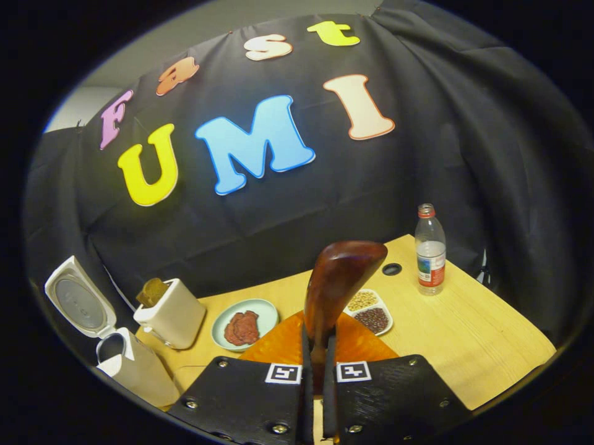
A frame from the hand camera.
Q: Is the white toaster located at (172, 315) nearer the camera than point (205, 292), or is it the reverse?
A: The white toaster located at (172, 315).
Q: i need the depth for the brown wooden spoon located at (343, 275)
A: 7.8 cm.
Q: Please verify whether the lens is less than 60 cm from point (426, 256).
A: Yes.
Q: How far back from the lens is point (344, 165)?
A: 58.9 cm.
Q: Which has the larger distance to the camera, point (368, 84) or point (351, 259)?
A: Point (368, 84).
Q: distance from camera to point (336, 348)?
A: 8.4 cm.
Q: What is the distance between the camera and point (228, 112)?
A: 53.2 cm.
